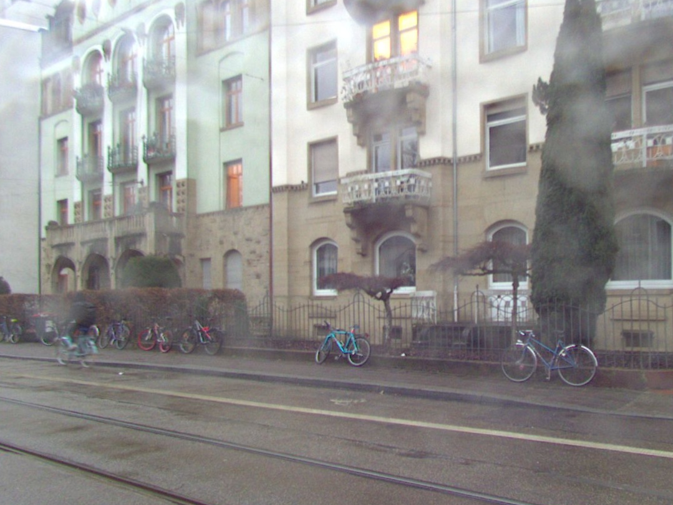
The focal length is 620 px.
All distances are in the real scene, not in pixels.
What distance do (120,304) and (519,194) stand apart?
13.3 meters

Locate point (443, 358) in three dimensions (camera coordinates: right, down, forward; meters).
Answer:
(2.23, 2.14, 12.71)

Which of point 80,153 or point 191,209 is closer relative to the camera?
point 191,209

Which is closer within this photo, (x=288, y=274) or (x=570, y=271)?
(x=570, y=271)

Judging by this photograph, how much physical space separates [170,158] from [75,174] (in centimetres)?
903

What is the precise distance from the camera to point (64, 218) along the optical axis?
3732 cm

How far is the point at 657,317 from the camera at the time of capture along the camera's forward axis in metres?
14.8

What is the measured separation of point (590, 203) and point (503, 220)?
7.14 m

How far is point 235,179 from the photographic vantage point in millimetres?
28357

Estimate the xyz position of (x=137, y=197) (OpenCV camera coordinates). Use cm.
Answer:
(-934, -247, 3040)

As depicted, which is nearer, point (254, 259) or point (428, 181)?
point (428, 181)

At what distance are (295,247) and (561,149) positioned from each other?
544 inches

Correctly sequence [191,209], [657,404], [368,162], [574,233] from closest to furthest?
[657,404], [574,233], [368,162], [191,209]

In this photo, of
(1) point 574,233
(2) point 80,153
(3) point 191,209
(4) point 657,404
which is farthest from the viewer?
(2) point 80,153

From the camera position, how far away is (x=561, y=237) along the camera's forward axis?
37.3ft

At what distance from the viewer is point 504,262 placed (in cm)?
1369

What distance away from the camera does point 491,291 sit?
50.0 ft

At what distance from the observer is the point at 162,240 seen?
26.9 metres

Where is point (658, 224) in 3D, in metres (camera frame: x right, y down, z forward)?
(8.36, -0.72, 15.68)

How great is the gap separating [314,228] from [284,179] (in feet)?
7.71

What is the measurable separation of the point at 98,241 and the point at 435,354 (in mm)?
20578

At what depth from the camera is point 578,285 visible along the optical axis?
1116 cm

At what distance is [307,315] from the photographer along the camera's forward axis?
76.9 ft
